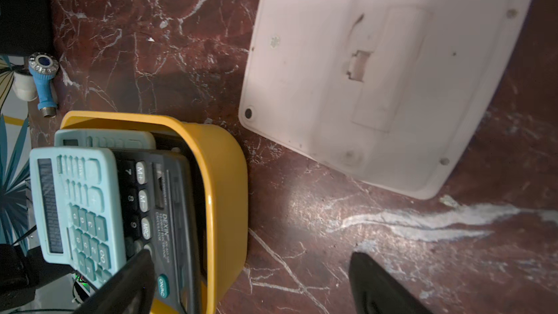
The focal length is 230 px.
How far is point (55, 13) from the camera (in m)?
0.395
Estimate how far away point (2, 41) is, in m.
0.352
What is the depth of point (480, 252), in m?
0.126
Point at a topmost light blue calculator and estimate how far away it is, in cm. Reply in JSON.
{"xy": [74, 173], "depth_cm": 20.5}
